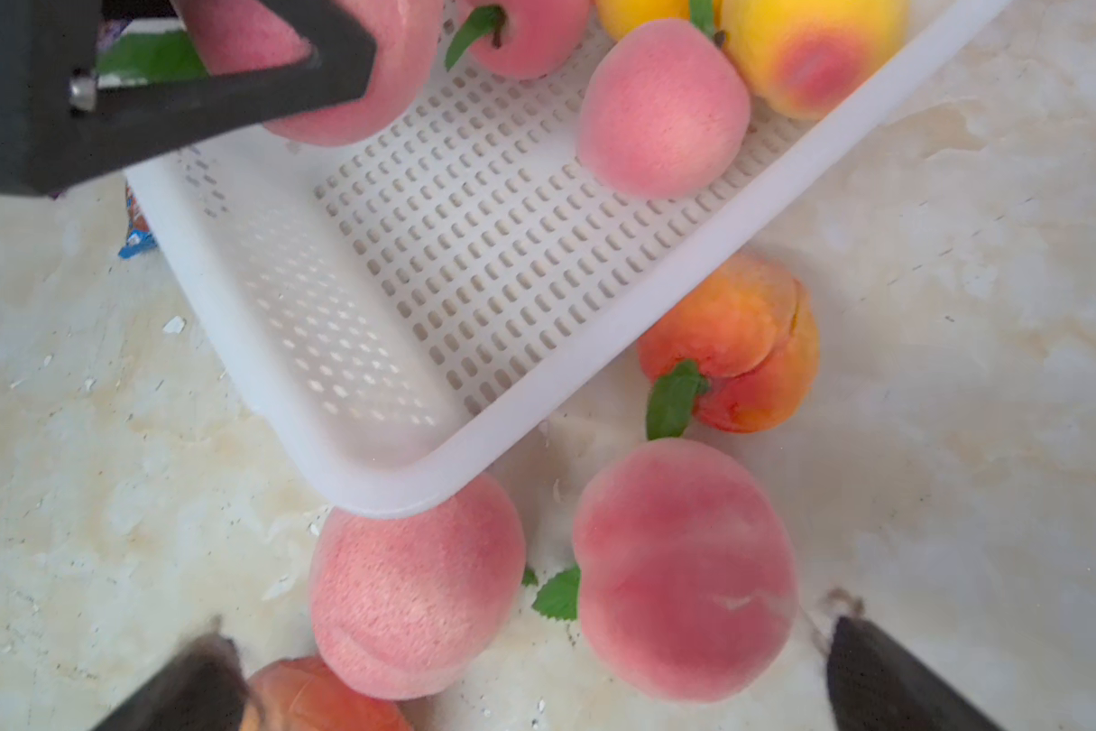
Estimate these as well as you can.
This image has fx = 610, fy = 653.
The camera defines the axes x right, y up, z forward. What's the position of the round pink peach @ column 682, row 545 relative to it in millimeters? (48, -69, 198)
